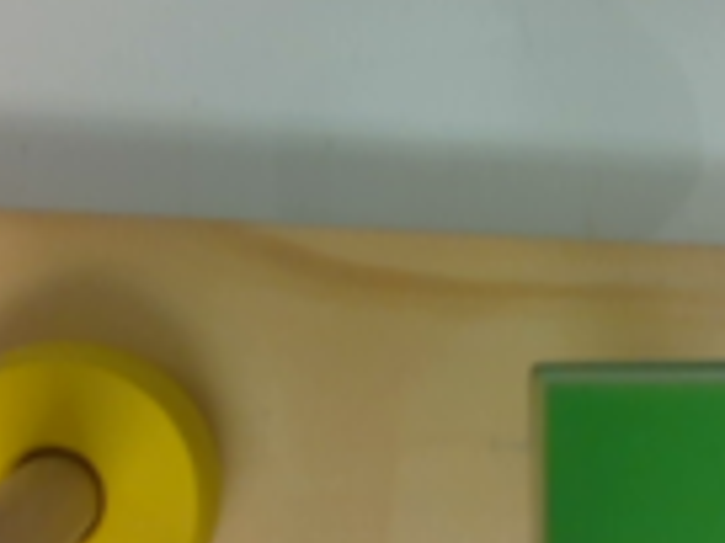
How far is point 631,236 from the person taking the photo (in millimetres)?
289

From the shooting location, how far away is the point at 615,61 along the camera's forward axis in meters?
0.29

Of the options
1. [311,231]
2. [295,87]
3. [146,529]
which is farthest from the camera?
[295,87]

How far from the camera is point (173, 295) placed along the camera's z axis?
270 millimetres

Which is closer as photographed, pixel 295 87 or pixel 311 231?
pixel 311 231

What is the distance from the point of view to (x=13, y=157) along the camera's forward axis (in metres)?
0.29

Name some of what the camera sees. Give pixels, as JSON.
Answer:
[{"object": "yellow ring", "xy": [146, 465]}]

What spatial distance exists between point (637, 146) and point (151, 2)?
0.09 m

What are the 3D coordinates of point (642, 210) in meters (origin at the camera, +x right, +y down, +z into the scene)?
(0.050, -0.011, 0.289)

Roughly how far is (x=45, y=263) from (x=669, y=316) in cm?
10.2

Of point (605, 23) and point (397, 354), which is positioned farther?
point (605, 23)

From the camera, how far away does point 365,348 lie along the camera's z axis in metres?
0.27

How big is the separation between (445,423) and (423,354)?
1.2 cm

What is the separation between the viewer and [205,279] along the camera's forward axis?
27.0cm

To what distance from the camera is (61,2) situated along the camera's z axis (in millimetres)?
291

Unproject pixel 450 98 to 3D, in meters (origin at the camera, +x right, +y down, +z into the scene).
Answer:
(0.016, -0.031, 0.290)

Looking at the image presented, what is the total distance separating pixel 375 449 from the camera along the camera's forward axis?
0.882 feet

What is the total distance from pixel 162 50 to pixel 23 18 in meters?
0.02
